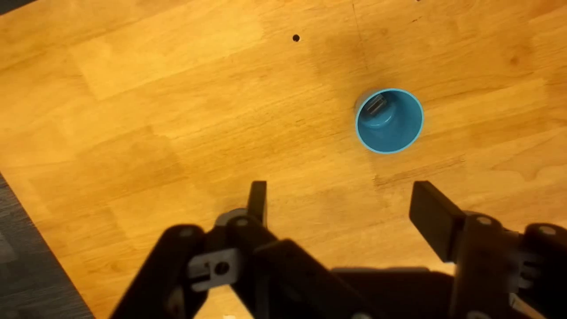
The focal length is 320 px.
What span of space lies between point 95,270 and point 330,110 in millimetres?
524

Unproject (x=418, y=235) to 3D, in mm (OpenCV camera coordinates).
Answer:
(218, 122, 529)

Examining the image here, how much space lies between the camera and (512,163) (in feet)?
1.555

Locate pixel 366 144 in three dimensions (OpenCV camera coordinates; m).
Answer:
(0.101, -0.021, 0.402)

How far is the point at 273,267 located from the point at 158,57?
1.466 feet

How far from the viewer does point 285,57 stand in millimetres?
447

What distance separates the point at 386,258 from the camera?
1.798 feet

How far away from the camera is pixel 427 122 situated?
1.519 feet

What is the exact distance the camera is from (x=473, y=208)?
504 millimetres

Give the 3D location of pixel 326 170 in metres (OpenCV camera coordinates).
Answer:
(0.064, 0.015, 0.502)

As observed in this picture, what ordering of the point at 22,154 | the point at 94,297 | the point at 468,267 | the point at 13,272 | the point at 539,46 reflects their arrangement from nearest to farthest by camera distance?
the point at 468,267 < the point at 539,46 < the point at 22,154 < the point at 94,297 < the point at 13,272

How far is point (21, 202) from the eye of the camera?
0.565m

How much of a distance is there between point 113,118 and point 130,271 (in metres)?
0.291

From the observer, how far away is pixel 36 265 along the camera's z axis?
5.279ft

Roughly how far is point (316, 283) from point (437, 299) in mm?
33

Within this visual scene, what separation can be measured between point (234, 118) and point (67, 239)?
39.2cm

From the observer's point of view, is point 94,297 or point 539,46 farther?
point 94,297

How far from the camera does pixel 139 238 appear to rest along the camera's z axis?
0.576 m

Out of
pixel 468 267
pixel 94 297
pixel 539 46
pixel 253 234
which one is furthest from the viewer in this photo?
pixel 94 297

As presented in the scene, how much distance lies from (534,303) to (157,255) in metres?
0.127

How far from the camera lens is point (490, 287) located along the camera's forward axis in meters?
0.079

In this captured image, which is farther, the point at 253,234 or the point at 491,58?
the point at 491,58

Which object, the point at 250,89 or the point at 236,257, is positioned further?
the point at 250,89
